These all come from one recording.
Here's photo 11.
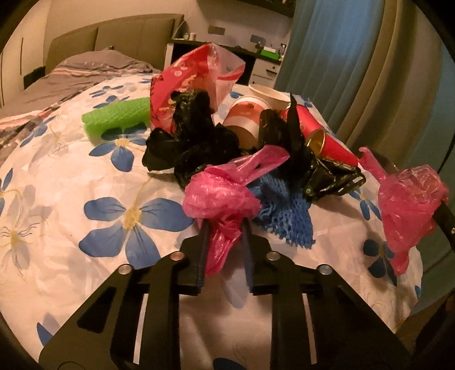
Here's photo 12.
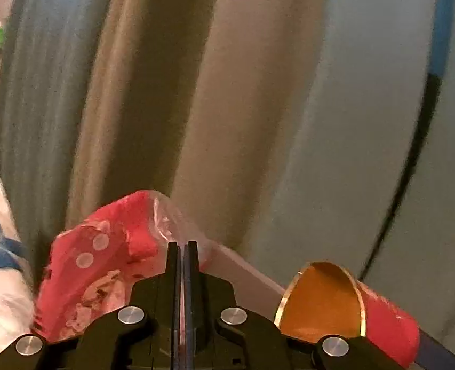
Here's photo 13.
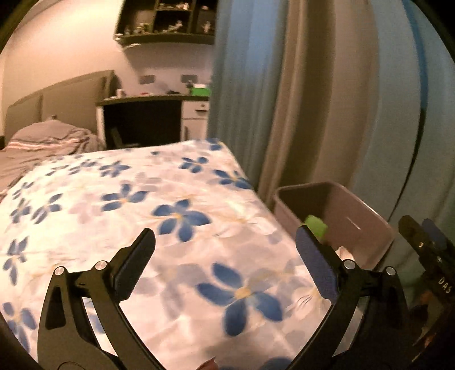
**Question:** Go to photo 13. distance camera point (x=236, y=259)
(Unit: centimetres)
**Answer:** about 22.7 cm

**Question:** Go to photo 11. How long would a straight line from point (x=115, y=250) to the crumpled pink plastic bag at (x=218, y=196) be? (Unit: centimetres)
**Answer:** about 9.2 cm

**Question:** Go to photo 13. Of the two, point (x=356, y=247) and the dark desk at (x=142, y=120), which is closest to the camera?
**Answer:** point (x=356, y=247)

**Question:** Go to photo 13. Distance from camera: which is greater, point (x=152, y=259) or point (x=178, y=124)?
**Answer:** point (x=178, y=124)

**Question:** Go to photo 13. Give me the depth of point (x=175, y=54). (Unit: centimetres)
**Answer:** about 141.3 cm

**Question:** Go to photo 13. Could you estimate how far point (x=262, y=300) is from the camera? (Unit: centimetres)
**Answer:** about 17.0 cm

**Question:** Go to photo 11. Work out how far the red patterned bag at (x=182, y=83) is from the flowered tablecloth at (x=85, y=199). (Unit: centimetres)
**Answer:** about 15.0 cm

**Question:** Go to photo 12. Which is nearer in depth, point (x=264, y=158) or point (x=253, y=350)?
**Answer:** point (x=253, y=350)

